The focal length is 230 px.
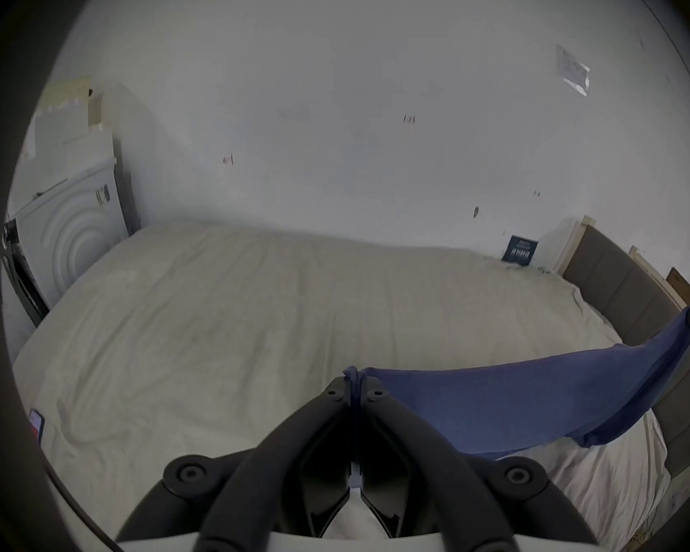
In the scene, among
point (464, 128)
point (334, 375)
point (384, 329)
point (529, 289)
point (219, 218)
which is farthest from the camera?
point (219, 218)

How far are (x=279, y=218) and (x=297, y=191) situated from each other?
13.7 centimetres

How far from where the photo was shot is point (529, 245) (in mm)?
856

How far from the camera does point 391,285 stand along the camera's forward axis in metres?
0.640

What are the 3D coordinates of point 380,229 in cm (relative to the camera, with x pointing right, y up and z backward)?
(13.5, 18.0, -88.0)

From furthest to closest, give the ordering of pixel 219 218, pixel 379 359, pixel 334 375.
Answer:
pixel 219 218
pixel 379 359
pixel 334 375

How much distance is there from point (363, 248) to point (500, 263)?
0.585 m

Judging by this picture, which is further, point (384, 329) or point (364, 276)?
point (364, 276)

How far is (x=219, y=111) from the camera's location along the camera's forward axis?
64.0 centimetres

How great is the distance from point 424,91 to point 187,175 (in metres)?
0.963

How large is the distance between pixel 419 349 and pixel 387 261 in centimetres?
35.6

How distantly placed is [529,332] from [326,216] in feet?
2.582

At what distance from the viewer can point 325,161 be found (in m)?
0.748

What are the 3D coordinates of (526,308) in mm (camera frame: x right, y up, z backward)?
(577, -103, -594)

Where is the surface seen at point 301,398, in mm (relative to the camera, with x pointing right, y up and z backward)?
(-73, -202, -348)

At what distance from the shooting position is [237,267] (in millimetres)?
626

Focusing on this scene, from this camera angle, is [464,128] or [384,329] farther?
[464,128]

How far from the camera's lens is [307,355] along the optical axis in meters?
0.423

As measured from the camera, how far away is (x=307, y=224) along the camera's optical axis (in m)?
0.886

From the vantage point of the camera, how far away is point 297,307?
528mm

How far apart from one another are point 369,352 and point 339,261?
1.122ft

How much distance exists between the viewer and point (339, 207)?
0.842m

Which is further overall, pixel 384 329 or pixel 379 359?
pixel 384 329
